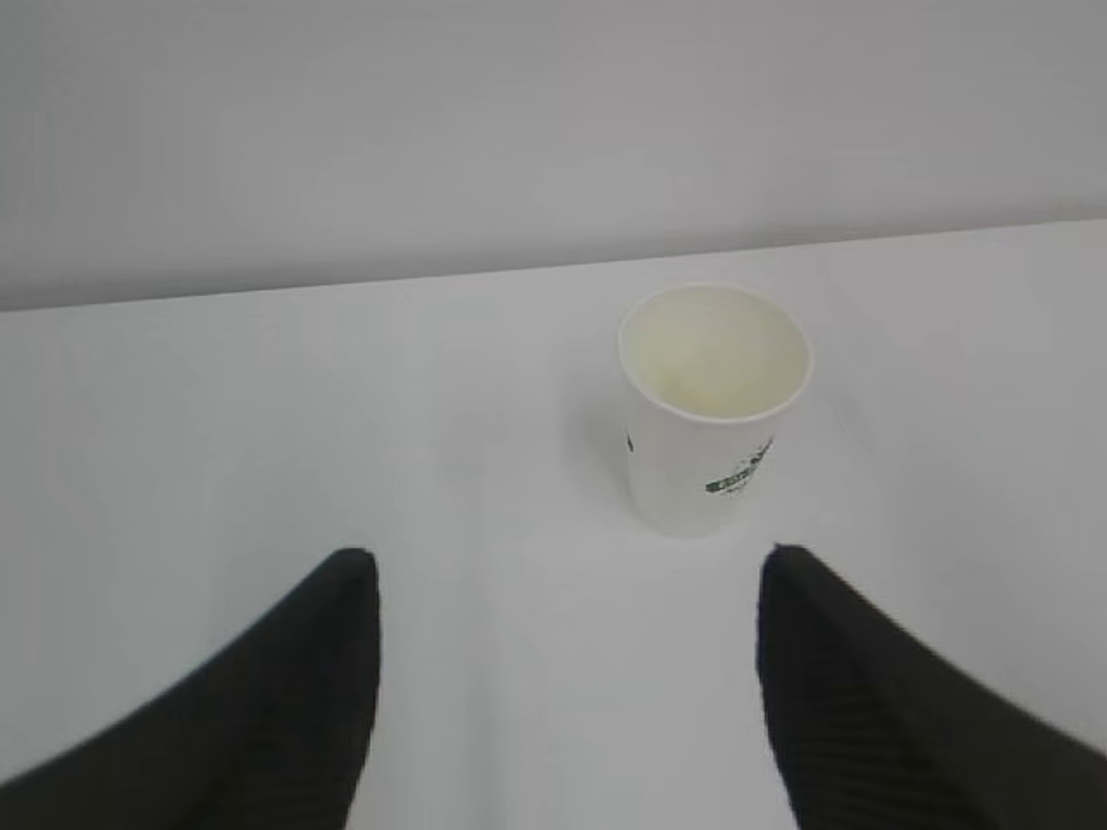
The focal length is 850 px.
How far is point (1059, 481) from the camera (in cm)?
46.8
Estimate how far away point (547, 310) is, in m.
0.557
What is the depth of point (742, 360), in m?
0.418
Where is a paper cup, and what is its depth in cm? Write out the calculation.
Location: (716, 362)
Endpoints: (709, 286), (728, 520)
Apparent span = √((728 − 709)² + (520 − 286)²) = 235 px
Actual span ≈ 12.0 cm
Distance from the camera = focal length × actual span / apparent span = 850 × 12.0 / 235 = 43.4 cm
